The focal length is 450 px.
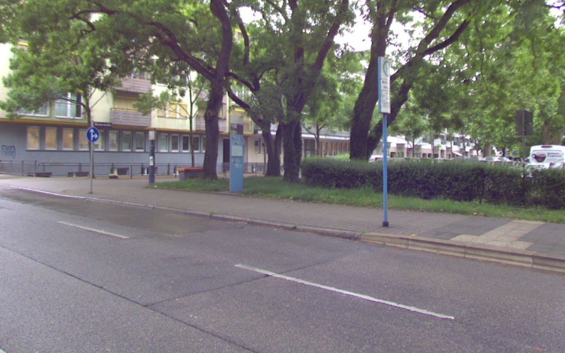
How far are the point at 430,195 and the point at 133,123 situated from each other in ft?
98.3

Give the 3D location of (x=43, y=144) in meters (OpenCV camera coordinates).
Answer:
(-18.16, -2.39, 34.28)

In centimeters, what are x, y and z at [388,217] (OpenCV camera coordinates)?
(249, 92, 1071)

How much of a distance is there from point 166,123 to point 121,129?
4.62 metres

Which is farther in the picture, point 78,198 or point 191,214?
point 78,198

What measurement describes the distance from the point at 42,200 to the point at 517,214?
48.6 feet

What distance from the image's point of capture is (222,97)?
67.0ft

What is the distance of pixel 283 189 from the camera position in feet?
52.1

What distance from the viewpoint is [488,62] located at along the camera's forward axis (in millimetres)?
23721

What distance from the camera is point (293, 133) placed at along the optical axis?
19992 millimetres

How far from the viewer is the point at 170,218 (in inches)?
461

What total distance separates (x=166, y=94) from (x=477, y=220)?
102 feet

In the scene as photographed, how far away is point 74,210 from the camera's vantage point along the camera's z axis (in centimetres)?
1294

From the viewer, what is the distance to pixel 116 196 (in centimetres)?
1687

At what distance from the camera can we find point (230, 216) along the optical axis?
457 inches

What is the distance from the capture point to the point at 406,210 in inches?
461

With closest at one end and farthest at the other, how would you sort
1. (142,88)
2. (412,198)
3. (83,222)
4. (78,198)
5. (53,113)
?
1. (83,222)
2. (412,198)
3. (78,198)
4. (53,113)
5. (142,88)

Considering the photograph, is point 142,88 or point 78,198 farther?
point 142,88

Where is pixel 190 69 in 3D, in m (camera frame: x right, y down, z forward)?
(-4.92, -5.57, 23.85)

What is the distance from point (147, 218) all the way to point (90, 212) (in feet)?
7.58

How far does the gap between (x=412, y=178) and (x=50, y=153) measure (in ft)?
98.3

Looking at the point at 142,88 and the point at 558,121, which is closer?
the point at 142,88

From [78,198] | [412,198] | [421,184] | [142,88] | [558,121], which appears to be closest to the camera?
[412,198]
